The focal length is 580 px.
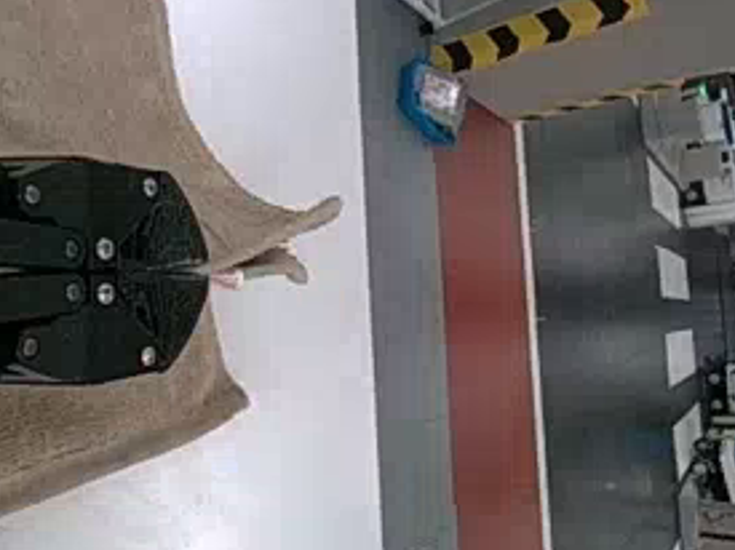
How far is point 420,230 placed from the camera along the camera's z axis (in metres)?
2.17

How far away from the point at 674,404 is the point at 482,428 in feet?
14.66

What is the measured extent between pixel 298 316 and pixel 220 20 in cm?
19.0

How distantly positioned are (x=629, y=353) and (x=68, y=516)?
15.873 feet

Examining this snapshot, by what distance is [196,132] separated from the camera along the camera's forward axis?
1.035ft

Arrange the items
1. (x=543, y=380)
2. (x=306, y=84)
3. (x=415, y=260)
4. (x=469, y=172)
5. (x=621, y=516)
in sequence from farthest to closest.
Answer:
(x=621, y=516), (x=543, y=380), (x=469, y=172), (x=415, y=260), (x=306, y=84)

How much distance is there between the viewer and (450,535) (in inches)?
83.66

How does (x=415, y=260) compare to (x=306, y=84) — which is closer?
(x=306, y=84)

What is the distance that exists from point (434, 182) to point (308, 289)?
6.351ft

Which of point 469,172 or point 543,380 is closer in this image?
point 469,172

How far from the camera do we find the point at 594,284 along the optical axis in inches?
155.50

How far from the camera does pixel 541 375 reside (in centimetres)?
300.6

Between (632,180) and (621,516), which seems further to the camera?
(632,180)

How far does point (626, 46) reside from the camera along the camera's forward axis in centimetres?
206.7

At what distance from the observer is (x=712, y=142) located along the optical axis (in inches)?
293.72

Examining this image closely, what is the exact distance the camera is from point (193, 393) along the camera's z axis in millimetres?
302

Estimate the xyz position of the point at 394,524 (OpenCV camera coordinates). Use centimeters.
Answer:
(8.8, 80.6, 187.5)

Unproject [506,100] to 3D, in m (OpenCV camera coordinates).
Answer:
(0.619, -0.779, 2.534)

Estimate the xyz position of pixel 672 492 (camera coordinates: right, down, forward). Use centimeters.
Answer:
(289.3, 206.9, 533.7)

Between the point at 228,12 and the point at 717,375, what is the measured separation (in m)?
9.81

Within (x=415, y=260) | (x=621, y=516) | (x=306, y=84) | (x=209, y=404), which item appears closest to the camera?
(x=209, y=404)

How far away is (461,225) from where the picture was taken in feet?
7.97

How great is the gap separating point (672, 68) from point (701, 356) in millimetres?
6820
